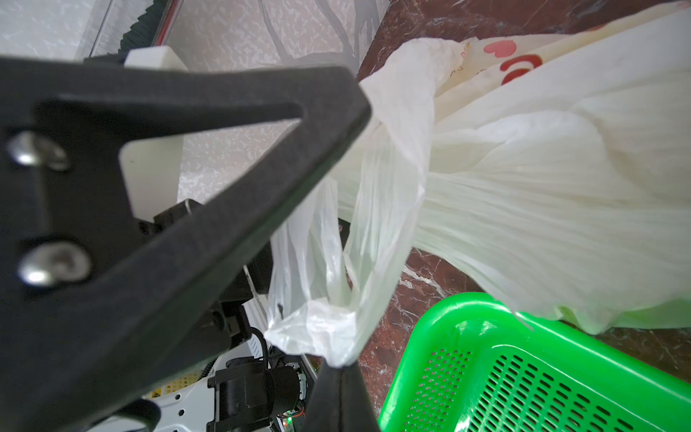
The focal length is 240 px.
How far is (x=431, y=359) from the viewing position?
223mm

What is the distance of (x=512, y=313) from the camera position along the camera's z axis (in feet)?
0.58

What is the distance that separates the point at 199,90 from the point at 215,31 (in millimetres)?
512

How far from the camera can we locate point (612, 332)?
0.669 ft

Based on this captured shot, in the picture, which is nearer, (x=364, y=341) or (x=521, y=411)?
(x=364, y=341)

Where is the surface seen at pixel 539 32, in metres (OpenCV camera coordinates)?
(0.253, -0.216, 0.303)

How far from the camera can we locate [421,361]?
0.22 metres

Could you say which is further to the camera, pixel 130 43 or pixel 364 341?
pixel 130 43

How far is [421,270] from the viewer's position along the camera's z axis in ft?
1.08

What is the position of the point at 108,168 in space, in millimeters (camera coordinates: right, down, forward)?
(-52, -10, 55)

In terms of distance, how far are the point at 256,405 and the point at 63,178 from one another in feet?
1.28

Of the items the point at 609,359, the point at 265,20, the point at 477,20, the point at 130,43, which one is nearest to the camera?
the point at 609,359

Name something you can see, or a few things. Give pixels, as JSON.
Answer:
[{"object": "plastic bag", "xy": [542, 194]}]

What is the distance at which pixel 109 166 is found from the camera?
0.06 meters

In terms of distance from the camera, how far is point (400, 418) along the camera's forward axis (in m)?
0.22

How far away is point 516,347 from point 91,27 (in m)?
0.66

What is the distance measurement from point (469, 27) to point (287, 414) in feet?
2.08

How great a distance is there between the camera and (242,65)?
477mm
